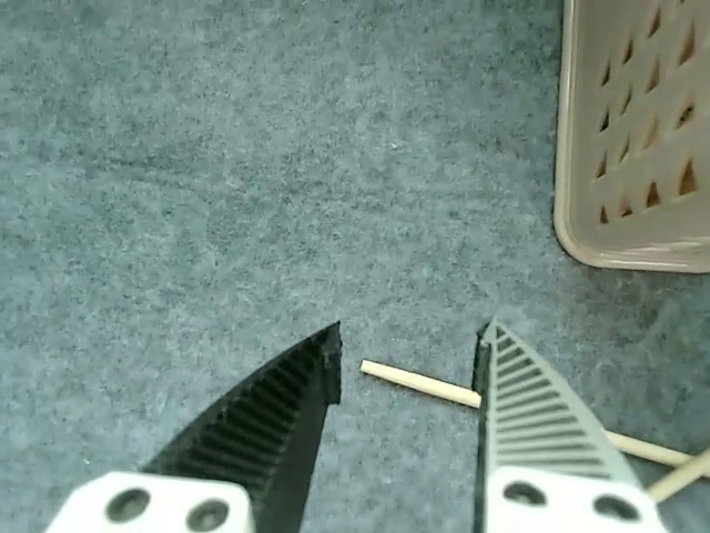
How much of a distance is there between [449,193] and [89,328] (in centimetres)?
15.5

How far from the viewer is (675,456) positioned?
187 mm

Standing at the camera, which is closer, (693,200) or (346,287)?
(693,200)

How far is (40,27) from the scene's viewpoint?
0.705 feet

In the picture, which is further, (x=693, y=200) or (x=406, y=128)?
(x=406, y=128)

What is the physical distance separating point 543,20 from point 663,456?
0.18m

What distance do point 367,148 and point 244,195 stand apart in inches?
2.12

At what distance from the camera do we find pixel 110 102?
211 mm

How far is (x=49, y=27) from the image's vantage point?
0.704 feet

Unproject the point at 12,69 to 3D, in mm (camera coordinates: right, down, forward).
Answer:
(-147, -84, 214)

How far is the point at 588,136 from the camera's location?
0.601 ft

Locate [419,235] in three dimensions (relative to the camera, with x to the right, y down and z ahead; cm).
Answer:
(2.6, -1.2, 20.1)

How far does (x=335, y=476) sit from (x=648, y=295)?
0.458ft

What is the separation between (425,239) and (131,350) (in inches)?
4.95

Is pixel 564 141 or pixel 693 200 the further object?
pixel 564 141

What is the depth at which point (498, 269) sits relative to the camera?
0.653 ft

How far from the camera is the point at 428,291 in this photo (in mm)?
199

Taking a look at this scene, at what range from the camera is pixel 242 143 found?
0.678ft

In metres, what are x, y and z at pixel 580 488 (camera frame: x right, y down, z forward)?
(0.033, 0.033, 0.074)

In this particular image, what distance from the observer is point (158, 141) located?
0.21 meters

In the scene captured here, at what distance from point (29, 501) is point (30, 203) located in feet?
0.39
